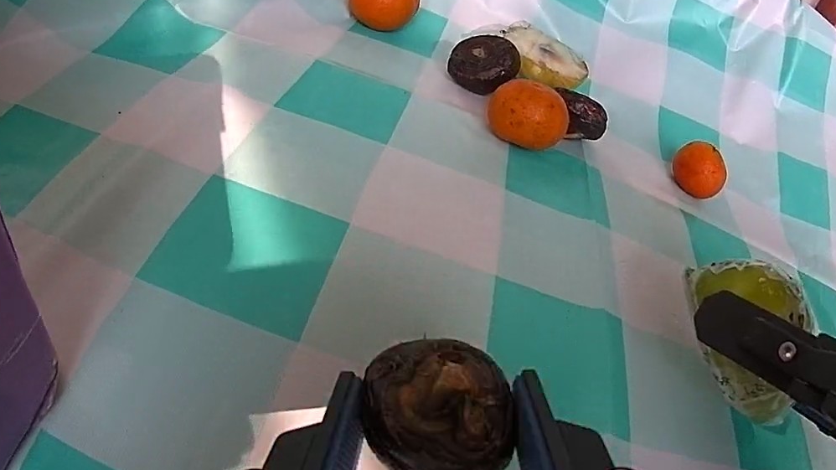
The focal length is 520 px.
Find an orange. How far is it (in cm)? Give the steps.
Pixel: (528, 116)
Edges: (489, 101), (567, 127)
Apparent size = √((567 - 489)² + (127 - 101)²) = 82 px
Actual size ≈ 4.2 cm
Depth = focal length · actual size / apparent size = 520 · 4.2 / 82 = 26.6 cm
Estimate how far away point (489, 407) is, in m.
0.107
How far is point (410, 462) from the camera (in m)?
0.104
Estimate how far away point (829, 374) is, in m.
0.096
